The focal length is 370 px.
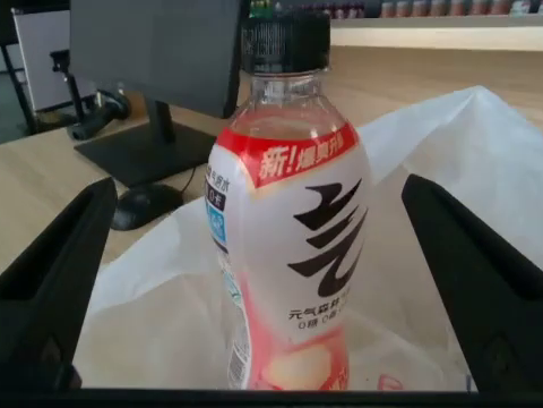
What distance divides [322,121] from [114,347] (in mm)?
164

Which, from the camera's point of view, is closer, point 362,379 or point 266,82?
point 266,82

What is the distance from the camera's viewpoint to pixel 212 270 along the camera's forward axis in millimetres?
225

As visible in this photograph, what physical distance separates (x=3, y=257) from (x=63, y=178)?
204 mm

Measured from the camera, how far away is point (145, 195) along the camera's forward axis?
0.440 m

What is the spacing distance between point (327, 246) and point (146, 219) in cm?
33.9

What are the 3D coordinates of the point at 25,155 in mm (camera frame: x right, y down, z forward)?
(-449, -88, 637)

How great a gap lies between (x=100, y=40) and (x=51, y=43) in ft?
1.615

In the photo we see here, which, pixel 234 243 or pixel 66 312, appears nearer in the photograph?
pixel 66 312

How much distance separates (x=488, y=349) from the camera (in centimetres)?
8.7

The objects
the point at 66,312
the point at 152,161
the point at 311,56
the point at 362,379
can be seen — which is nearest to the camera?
the point at 66,312

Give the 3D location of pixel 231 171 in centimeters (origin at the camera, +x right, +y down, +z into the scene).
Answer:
(-1.3, -1.0, 11.8)

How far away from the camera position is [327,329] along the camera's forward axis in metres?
0.153

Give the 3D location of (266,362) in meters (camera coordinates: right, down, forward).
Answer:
(-0.002, 0.066, 0.156)

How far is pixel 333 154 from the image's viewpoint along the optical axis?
11.8 centimetres

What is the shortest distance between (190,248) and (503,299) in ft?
0.556

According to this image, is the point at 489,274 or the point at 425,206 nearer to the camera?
the point at 489,274

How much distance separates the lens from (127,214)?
16.23 inches

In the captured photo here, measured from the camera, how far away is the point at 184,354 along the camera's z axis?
9.09 inches

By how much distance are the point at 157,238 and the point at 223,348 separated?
8.6cm

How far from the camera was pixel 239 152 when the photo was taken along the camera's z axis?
0.384ft

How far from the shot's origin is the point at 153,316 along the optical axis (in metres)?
0.204

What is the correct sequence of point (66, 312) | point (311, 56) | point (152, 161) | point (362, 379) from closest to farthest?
point (66, 312), point (311, 56), point (362, 379), point (152, 161)
